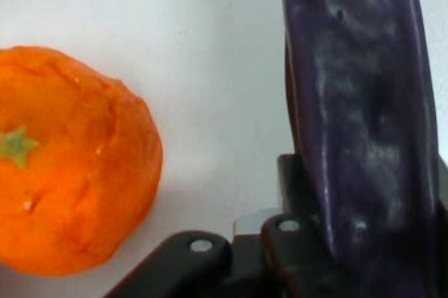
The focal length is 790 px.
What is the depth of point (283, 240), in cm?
14.3
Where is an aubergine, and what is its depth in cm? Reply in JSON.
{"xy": [352, 93], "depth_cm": 16.1}
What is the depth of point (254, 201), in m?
0.24
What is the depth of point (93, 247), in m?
0.20
